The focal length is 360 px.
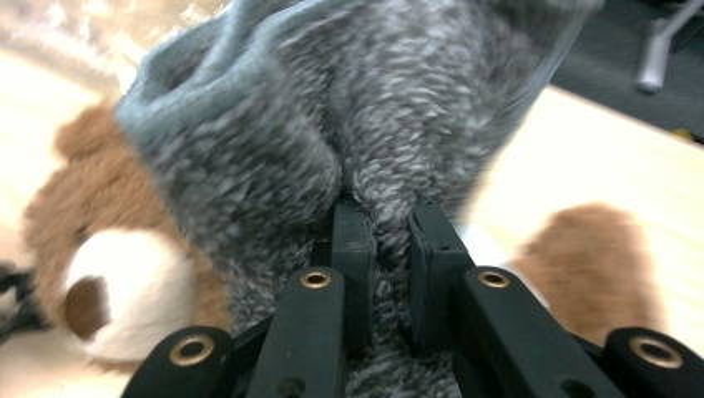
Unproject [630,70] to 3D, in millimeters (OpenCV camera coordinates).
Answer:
(1115, -514, 1432)

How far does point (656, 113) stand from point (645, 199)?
53.62 inches

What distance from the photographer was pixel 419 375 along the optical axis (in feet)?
0.292

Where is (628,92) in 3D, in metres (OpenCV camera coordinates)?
(1.059, -0.408, 1.368)

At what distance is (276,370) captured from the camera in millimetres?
49

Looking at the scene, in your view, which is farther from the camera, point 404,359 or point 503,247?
point 503,247

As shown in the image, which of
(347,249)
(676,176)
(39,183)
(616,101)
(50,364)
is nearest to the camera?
(347,249)

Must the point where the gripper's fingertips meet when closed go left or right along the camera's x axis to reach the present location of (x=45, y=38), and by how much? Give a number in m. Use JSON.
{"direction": "left", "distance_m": 0.297}

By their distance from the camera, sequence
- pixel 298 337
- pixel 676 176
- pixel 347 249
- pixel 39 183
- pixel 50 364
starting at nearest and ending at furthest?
pixel 298 337 < pixel 347 249 < pixel 50 364 < pixel 39 183 < pixel 676 176

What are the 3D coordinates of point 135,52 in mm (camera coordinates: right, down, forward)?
(-206, -140, 341)

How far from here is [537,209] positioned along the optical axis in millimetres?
301

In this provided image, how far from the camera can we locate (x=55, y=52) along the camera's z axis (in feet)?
1.086

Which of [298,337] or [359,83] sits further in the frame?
[359,83]

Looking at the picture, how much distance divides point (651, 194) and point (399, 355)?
13.71 inches

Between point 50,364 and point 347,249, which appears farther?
point 50,364

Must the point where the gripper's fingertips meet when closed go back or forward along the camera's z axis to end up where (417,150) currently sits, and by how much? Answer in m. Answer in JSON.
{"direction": "back", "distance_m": 0.019}

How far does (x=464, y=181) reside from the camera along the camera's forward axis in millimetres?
103

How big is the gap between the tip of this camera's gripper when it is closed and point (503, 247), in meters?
0.203

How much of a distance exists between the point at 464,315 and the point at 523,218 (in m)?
0.254

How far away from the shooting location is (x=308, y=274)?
0.235ft

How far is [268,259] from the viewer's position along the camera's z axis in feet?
0.304

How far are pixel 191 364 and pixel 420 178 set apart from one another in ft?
0.217

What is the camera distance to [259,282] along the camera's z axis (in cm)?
9.3

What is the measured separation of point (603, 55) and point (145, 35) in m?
1.714

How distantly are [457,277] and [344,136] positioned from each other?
44 millimetres

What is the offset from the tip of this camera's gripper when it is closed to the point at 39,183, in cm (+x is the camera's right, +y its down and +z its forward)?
(-24.2, -1.8, 15.4)

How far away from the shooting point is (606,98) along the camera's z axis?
1.335 meters
